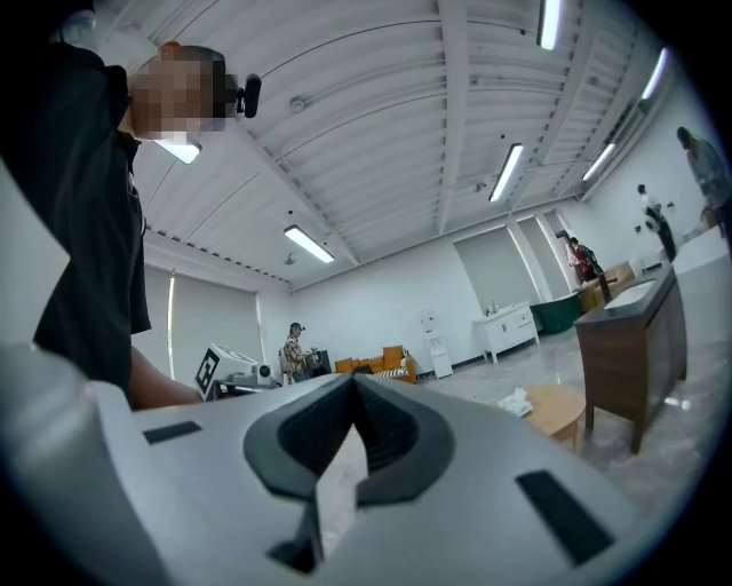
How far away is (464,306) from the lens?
10.218 feet

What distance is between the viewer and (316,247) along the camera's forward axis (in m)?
2.438

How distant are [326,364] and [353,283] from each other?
195.9cm

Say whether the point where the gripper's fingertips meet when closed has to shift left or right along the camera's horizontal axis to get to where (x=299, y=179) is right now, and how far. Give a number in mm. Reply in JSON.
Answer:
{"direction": "left", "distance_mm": 606}

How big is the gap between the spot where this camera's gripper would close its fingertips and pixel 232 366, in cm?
17.3

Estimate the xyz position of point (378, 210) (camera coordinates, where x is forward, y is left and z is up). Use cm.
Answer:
(252.3, -36.0, 128.4)

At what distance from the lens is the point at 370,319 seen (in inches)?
143.99

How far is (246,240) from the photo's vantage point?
2.352 m

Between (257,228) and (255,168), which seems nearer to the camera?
(255,168)

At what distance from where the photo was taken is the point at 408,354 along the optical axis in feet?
10.674

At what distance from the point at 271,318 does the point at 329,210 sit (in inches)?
103.86

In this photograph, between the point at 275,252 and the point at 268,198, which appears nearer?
the point at 268,198

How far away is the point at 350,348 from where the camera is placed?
3.674m

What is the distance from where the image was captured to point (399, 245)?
356.4 centimetres

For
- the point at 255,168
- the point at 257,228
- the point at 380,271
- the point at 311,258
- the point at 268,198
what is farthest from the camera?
the point at 380,271

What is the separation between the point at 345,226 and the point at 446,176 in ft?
5.487

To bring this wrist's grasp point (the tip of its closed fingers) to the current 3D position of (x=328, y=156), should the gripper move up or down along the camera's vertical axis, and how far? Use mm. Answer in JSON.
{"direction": "up", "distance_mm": 1457}

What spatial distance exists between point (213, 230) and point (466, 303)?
4.496 meters

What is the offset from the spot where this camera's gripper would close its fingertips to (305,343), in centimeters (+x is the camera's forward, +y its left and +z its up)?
(390.6, 118.2, -120.4)

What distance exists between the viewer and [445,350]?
2.794m

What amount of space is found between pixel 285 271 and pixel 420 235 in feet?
9.969

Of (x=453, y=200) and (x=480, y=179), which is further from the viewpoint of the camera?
(x=453, y=200)

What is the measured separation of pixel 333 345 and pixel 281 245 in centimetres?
238.1

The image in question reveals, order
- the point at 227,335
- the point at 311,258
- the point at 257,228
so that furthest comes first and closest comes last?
the point at 311,258
the point at 227,335
the point at 257,228

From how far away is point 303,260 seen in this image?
3427 millimetres

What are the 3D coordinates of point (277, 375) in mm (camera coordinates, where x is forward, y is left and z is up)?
(3167, 1590, -1720)

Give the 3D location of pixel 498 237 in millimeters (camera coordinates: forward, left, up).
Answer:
(3161, -3256, 1247)
